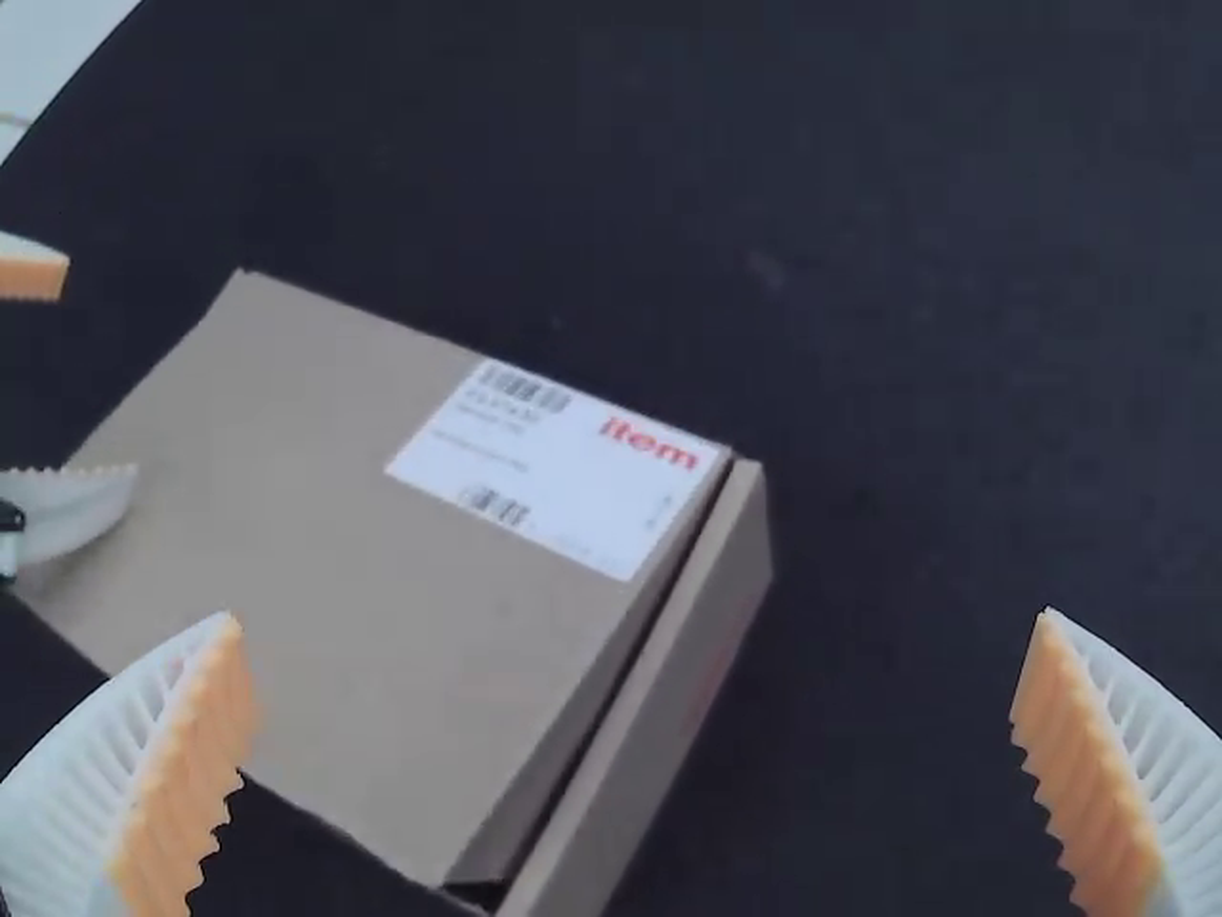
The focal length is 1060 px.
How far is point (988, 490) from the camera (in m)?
0.334
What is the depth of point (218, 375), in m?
0.299
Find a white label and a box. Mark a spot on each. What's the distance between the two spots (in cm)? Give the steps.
White label: at (583, 476), depth ≈ 25.8 cm
Box: at (493, 577), depth ≈ 25.1 cm
Gap in the image plane ≈ 3.2 cm
Depth gap = 25.8 - 25.1 = 0.7 cm
Straight-line distance = √(gap in the image plane² + depth gap²) = √(3.2² + 0.7²) = 3.3 cm
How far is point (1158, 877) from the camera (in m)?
0.085
